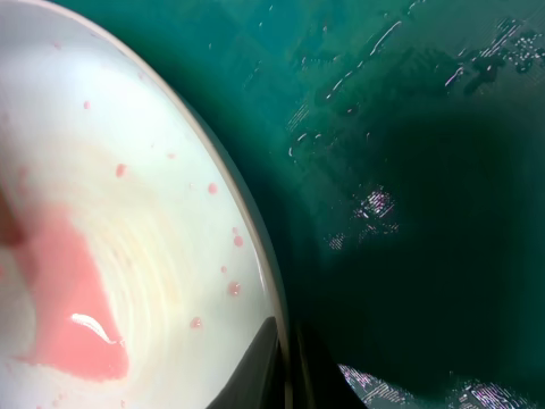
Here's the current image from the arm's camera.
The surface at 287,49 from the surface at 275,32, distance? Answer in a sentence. That's roughly 0.005 meters.
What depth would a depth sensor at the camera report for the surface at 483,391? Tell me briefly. Depth: 0.082 meters.
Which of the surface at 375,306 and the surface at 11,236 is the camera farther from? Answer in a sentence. The surface at 11,236 is more distant.
